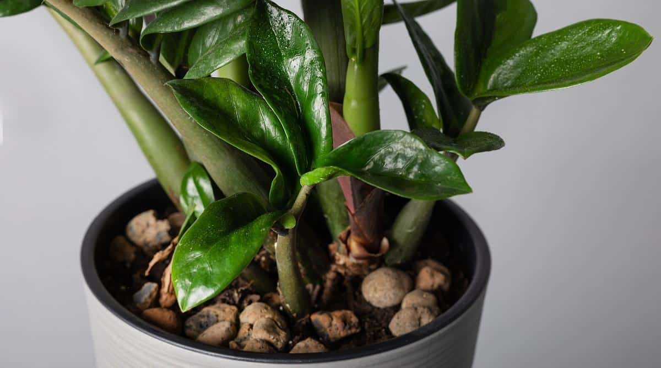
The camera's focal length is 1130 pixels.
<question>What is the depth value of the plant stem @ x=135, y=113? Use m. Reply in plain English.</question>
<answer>Roughly 0.509 metres from the viewpoint.</answer>
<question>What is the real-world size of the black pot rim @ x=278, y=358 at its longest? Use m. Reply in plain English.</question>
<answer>About 0.157 metres, I think.</answer>
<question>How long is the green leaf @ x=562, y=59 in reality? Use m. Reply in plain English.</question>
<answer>It's about 0.072 metres long.</answer>
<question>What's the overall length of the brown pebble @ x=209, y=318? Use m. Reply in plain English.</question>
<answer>It's about 0.025 metres long.</answer>
